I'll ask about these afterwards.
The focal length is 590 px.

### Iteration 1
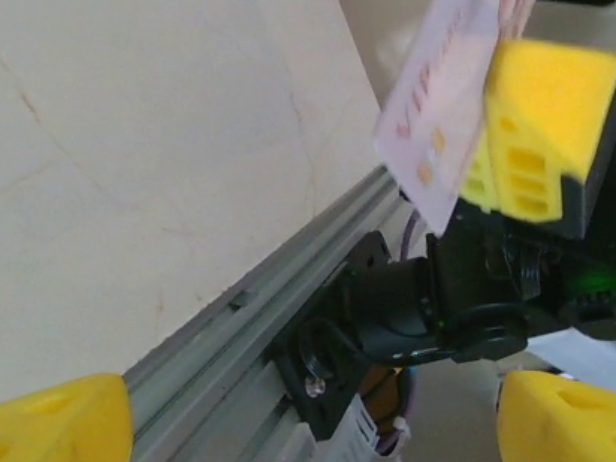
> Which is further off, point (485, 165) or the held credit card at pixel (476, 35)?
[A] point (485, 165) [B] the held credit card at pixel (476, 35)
[A]
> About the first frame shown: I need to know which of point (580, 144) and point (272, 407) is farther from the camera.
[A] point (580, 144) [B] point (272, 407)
[B]
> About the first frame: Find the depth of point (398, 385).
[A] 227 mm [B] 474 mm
[B]

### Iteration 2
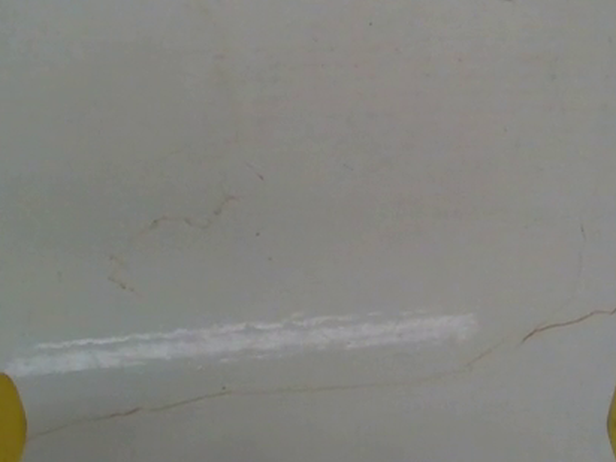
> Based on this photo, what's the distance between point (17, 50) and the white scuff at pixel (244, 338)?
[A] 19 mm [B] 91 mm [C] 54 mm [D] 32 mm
[B]
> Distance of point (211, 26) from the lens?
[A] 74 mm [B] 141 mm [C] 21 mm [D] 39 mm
[B]
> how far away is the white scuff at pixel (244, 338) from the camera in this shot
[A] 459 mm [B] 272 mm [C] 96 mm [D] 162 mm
[D]
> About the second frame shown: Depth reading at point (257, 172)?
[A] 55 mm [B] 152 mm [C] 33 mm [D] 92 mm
[B]
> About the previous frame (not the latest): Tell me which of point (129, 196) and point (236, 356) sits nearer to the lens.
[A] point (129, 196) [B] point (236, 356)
[A]

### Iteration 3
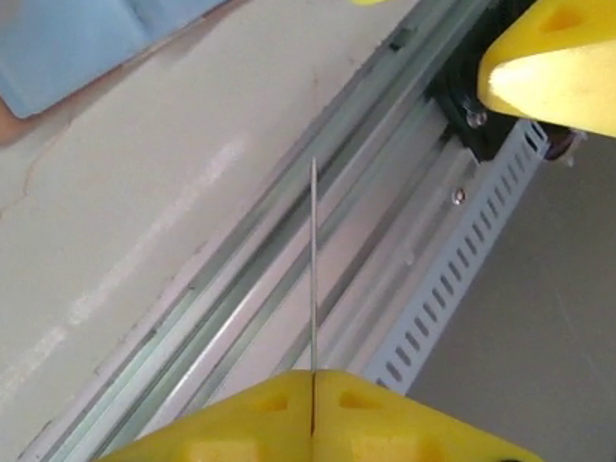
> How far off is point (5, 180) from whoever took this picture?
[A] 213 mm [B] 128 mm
[A]
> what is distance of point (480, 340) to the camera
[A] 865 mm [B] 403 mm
[B]
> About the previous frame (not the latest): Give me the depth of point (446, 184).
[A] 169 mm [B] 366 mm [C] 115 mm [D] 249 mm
[A]
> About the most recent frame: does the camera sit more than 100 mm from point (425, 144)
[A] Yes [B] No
[A]
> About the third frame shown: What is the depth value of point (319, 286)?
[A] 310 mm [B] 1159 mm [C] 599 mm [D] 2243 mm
[A]
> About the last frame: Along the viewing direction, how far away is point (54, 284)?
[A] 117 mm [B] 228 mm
[B]
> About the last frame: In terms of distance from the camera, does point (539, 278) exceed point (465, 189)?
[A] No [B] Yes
[B]
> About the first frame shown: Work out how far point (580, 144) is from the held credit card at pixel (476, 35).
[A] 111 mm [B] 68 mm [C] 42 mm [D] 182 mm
[C]
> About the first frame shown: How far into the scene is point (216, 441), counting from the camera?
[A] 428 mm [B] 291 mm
[B]
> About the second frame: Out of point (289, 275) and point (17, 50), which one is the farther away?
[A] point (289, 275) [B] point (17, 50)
[A]
